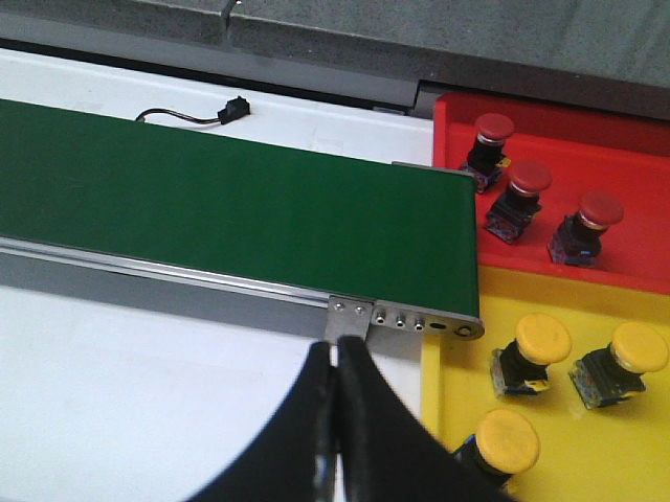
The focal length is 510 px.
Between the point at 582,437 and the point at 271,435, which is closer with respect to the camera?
the point at 271,435

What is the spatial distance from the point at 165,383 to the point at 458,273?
23.8 centimetres

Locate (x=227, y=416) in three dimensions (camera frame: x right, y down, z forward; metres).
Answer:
(-0.077, 0.132, 0.384)

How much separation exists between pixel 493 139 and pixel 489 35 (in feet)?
0.51

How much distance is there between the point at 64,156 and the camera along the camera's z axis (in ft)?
1.45

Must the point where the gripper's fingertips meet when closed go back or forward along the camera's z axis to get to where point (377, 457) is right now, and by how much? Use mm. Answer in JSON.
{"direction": "back", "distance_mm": 47}

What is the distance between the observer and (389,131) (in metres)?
0.61

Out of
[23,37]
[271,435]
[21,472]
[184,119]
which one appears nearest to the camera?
[271,435]

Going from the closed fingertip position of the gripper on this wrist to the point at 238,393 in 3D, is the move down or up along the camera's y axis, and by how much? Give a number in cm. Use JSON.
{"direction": "down", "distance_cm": 8.6}

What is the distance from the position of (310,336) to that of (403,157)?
252 millimetres

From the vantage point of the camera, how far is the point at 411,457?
6.9cm

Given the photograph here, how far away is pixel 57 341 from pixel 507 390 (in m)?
0.35

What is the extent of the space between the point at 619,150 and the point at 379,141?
0.926 feet

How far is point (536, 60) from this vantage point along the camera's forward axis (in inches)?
21.79

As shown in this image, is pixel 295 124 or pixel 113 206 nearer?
pixel 113 206

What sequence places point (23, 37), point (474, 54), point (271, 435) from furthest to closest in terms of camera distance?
point (23, 37)
point (474, 54)
point (271, 435)

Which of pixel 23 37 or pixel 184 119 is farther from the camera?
pixel 23 37

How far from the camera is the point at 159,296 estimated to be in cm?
44.5

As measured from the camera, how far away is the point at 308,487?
0.06m

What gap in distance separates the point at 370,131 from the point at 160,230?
0.985 ft

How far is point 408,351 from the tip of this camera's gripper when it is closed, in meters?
0.32

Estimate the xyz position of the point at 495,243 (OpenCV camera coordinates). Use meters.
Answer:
(0.160, 0.004, 0.504)

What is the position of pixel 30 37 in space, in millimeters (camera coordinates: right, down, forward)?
(-373, -250, 644)

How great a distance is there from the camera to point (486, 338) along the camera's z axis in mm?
439

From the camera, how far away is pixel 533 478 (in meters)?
0.37

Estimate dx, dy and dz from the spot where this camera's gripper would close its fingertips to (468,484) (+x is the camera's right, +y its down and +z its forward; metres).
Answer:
(0.013, -0.002, -0.054)

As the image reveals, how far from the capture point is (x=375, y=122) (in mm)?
620
